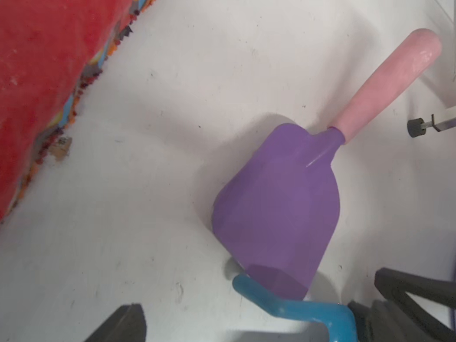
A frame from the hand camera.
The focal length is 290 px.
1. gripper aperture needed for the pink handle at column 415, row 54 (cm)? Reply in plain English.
The span of the pink handle at column 415, row 54 from edge to edge is 2.2 centimeters.
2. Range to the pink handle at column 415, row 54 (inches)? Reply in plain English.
Relative to the camera, the pink handle at column 415, row 54 sits at a depth of 7.9 inches.
